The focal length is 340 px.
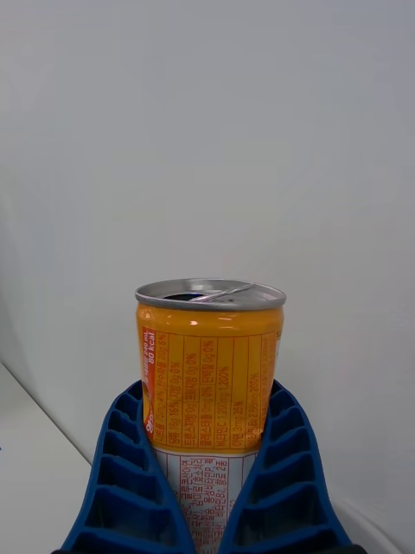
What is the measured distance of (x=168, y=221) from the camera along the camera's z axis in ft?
0.977

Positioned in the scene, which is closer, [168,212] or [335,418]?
[335,418]

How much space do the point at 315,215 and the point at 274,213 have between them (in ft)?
0.093

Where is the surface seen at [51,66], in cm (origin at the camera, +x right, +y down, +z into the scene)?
(-17.1, -23.3, 36.9)

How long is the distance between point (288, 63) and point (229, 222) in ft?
0.347

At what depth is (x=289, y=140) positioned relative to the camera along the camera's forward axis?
210 millimetres

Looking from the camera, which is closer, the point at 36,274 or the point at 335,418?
the point at 335,418

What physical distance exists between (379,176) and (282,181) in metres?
0.059

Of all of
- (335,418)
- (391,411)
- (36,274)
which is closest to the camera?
(391,411)

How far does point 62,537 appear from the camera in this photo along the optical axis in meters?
0.407

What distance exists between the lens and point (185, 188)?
276mm

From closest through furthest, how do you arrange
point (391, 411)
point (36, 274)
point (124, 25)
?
point (391, 411) → point (124, 25) → point (36, 274)

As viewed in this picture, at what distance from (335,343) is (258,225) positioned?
92 mm

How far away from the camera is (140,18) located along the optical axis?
0.273m

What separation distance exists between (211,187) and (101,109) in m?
0.159

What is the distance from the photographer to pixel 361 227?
7.48 inches

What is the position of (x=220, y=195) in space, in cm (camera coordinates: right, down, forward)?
(1.0, -6.2, 25.4)

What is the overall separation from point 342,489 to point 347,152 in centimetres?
21.6

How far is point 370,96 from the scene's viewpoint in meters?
0.176

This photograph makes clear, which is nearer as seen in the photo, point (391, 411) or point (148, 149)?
point (391, 411)

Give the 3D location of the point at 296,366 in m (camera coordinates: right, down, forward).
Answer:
(0.062, 0.061, 0.231)

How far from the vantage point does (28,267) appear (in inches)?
20.57

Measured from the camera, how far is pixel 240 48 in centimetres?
22.0
